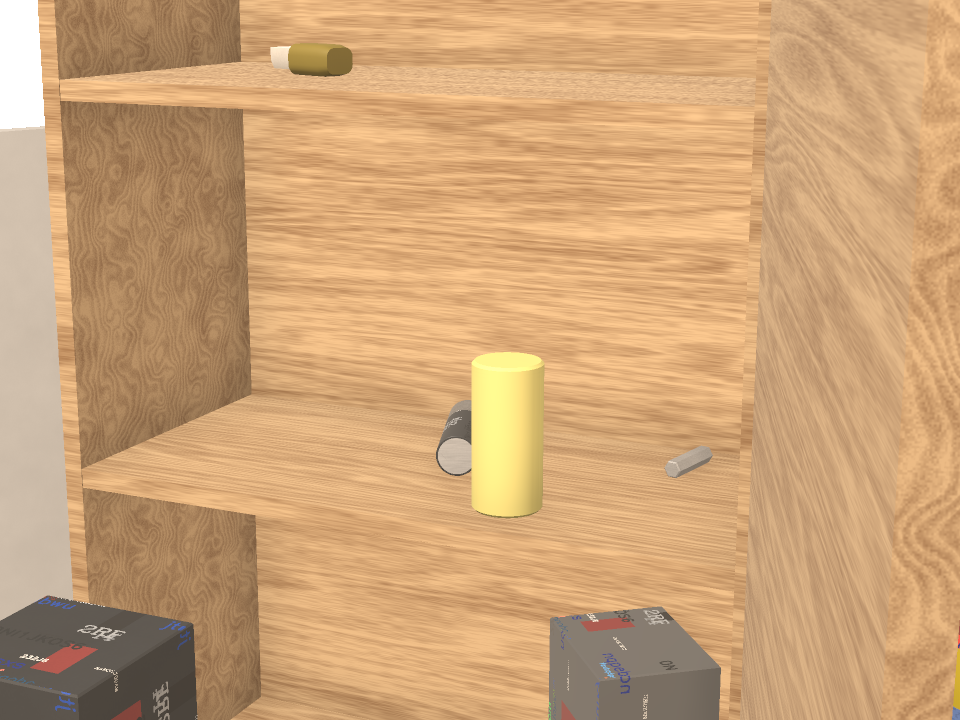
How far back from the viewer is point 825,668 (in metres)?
0.42

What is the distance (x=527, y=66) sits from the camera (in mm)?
859

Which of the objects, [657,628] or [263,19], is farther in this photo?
[263,19]

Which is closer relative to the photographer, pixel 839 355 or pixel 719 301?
pixel 839 355

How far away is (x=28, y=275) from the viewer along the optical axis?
133.5 centimetres

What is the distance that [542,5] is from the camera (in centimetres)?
84.8

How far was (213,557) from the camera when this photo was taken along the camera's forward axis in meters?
0.95

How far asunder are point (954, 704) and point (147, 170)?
0.60m

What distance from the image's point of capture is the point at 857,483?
0.37m

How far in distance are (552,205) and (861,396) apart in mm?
513

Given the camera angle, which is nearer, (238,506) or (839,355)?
(839,355)

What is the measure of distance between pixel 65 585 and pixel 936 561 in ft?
3.90

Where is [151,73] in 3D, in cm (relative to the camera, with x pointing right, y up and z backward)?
(-16.7, 14.6, -83.1)

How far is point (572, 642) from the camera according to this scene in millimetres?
818

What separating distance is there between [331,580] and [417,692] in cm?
8.4

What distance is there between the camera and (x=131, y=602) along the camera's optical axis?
0.88 m

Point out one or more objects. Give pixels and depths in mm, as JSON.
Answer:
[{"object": "cylinder", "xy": [507, 434], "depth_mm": 749}, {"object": "plug", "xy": [313, 59], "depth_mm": 806}]

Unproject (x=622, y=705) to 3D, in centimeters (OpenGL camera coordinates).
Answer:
(6.8, -16.6, -78.2)
